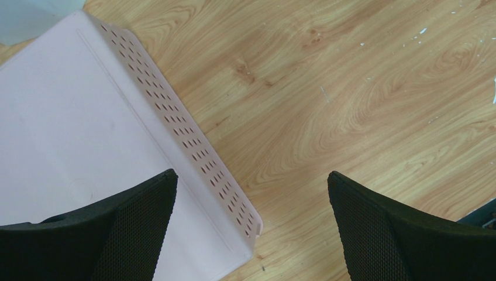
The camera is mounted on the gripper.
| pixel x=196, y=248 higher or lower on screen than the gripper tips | lower |
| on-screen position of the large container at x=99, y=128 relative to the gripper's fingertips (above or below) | above |
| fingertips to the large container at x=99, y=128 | 0.153 m |
